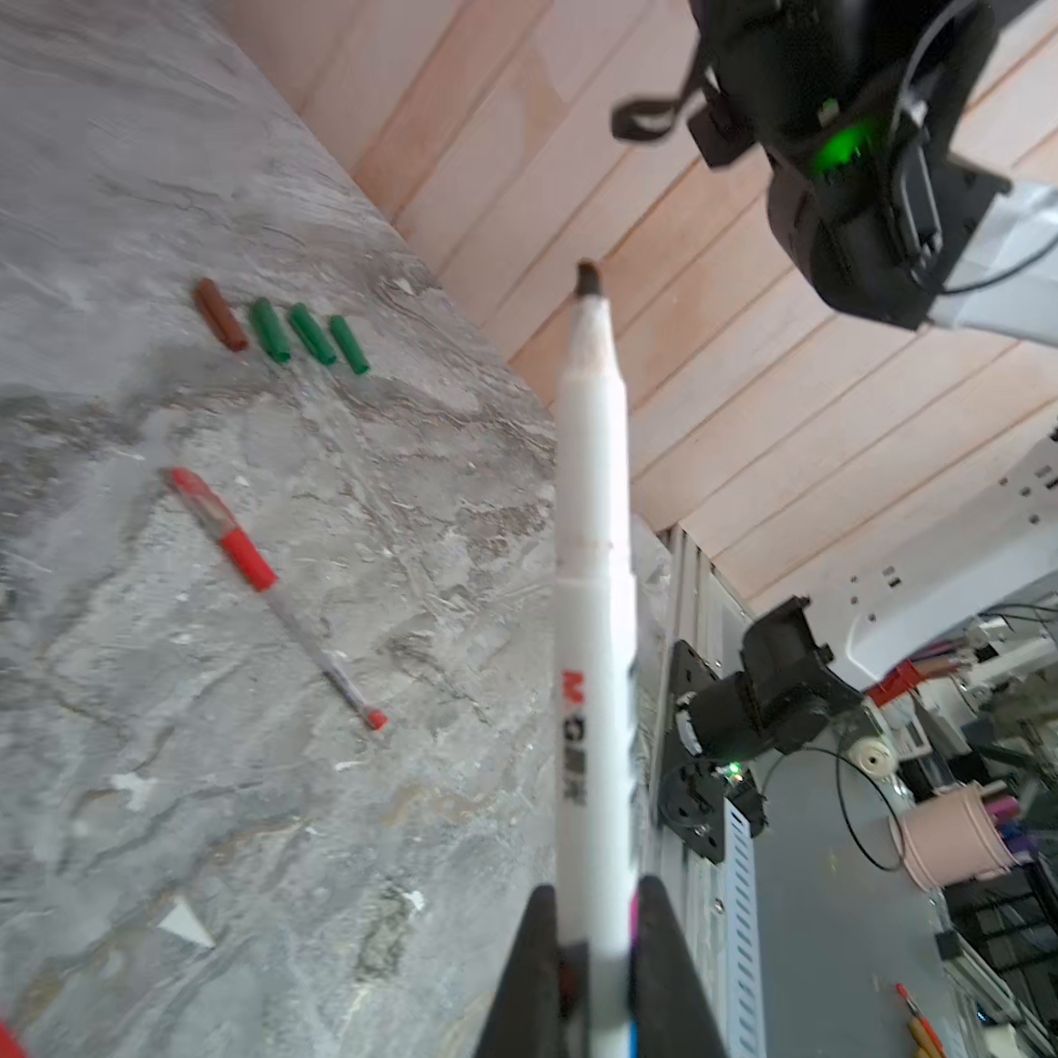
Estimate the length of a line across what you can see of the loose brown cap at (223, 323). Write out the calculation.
Actual size ≈ 4.5 cm
Opposite edges: (197, 282), (242, 352)
Size in pixels = √((242 - 197)² + (352 - 282)²) = 83 px
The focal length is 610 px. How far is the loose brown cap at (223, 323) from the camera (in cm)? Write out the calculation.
Depth = focal length · actual size / size in pixels = 610 · 4.5 / 83 = 33.1 cm
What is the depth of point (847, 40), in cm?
19.6
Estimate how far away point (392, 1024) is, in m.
0.243
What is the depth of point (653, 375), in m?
0.700
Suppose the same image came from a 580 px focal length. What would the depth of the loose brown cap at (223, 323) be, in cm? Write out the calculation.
Depth = focal length · actual size / size in pixels = 580 · 4.5 / 83 = 31.4 cm
